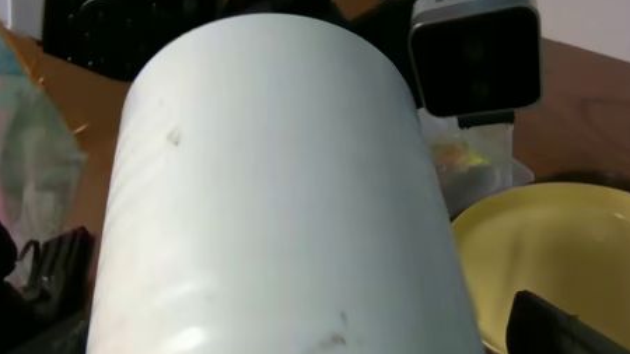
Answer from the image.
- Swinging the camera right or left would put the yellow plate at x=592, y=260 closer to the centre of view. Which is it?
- Right.
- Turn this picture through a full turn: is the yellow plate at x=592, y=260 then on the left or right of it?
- Right.
